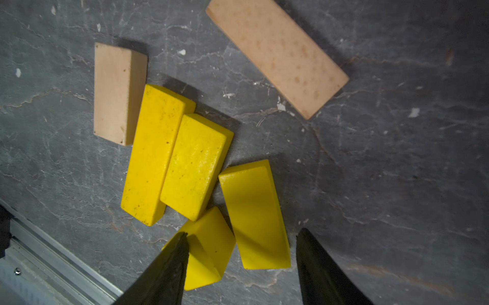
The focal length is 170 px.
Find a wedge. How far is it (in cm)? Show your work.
Location: (254, 216)
Edge pixels: (231, 224), (280, 212)
Apparent size = √((280 − 231)² + (224 − 212)²) = 50 px
Actual size ≈ 3.1 cm
Depth = focal length × actual size ÷ apparent size = 170 × 3.1 ÷ 50 = 10.5 cm
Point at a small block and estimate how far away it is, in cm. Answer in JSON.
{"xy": [209, 250], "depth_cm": 10.0}
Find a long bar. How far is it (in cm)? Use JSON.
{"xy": [153, 155], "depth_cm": 11.4}
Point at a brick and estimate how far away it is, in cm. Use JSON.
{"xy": [195, 167], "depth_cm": 10.7}
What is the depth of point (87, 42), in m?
0.130
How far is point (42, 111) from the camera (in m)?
0.158
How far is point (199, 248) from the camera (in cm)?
9.8
